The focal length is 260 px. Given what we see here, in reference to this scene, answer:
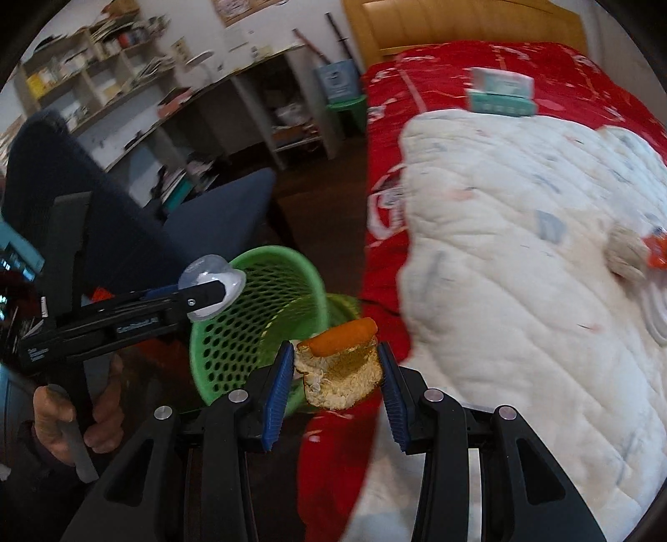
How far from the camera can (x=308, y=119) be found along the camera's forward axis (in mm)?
1308

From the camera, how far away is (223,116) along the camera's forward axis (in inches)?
64.82

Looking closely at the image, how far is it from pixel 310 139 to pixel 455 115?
1192mm

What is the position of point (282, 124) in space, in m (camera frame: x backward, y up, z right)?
(-1.373, 1.008, -0.321)

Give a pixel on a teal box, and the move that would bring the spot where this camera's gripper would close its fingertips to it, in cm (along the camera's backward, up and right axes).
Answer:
(500, 97), offset (-20.6, 42.0, 34.4)

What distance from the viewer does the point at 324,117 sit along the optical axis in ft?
4.45

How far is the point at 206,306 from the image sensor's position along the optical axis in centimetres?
17.8

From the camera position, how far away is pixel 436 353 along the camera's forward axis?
6.78 inches

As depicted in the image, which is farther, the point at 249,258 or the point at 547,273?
the point at 249,258

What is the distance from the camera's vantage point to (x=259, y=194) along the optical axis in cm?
59.6

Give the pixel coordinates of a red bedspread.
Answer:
(438,70)

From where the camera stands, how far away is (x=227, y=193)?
2.119 feet

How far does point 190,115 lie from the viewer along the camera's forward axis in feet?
5.20

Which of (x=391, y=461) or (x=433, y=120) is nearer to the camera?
(x=391, y=461)

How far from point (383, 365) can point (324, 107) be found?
66.80 inches

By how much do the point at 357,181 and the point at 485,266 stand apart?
3.883ft

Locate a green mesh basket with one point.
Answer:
[249, 316]

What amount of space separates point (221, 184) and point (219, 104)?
0.70m

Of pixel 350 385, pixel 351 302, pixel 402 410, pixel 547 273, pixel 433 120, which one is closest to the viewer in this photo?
pixel 402 410

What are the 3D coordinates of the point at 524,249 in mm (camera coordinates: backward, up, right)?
(-172, 29, 162)

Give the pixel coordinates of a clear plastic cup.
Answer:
[208,276]

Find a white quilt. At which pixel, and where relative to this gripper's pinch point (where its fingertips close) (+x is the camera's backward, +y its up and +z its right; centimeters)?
(520, 259), offset (-3.9, 5.7, 15.3)
